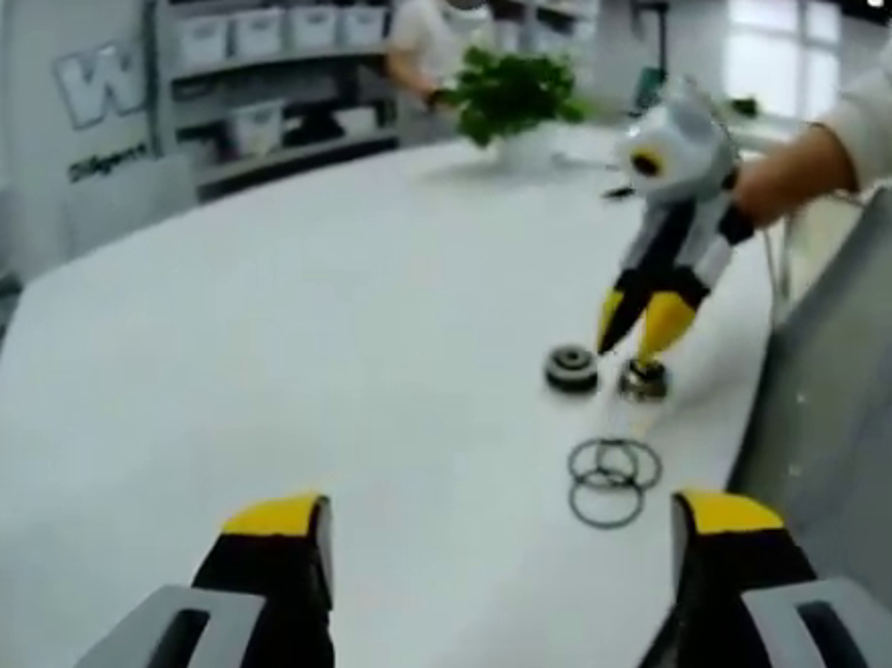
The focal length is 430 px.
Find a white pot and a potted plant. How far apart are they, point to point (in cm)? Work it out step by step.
White pot: pixel (527, 153), depth ≈ 95.2 cm
Potted plant: pixel (508, 98), depth ≈ 86.9 cm
Gap in the image plane ≈ 11.1 cm
Depth gap = 95.2 - 86.9 = 8.3 cm
Straight-line distance = √(gap in the image plane² + depth gap²) = √(11.1² + 8.3²) = 13.9 cm
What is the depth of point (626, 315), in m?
0.309
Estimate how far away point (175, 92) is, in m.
1.827
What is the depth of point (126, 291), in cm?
48.7
